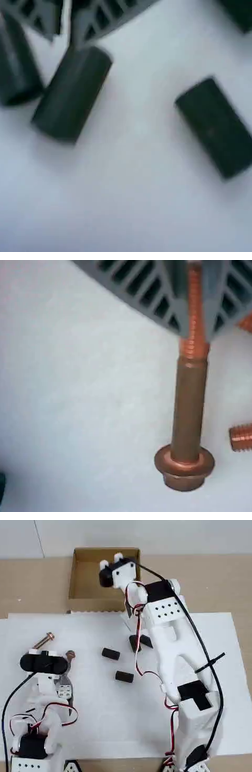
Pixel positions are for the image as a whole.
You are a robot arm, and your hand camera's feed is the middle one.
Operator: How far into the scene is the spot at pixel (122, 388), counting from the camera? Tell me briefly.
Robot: About 0.157 metres.
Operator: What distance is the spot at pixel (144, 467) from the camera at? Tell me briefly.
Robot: Around 0.156 metres.
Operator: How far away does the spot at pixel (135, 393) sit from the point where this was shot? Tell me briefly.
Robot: It's about 0.157 metres away.
